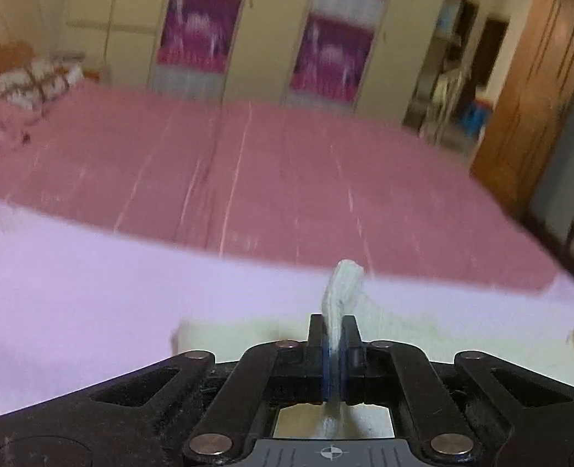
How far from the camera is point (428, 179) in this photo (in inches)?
53.07

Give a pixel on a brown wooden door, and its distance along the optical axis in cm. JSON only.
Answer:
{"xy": [547, 82], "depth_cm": 243.5}

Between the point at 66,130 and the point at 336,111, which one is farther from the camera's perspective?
the point at 336,111

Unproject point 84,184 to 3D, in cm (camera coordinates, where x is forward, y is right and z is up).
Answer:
(81.3, -44.1, 10.2)

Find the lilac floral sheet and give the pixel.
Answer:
(57, 314)

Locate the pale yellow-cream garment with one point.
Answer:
(441, 335)

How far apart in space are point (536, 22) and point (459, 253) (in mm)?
2834

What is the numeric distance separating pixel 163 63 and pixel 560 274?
2.074 m

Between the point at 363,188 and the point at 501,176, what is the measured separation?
2.400 meters

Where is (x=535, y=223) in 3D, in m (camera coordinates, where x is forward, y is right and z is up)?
(2.775, 1.914, 0.075)

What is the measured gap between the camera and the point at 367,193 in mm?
1076

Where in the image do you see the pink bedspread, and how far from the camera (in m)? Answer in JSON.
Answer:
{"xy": [305, 176], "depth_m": 1.057}

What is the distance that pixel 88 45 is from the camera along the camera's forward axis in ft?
6.210

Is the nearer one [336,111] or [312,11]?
[312,11]

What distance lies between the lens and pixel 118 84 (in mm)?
2036

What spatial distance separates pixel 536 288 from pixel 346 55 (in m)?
1.725

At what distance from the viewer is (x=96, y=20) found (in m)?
1.829

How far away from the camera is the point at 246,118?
4.682 feet

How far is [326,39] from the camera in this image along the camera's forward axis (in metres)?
2.089

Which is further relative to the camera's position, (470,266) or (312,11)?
(312,11)

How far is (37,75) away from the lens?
122.6cm
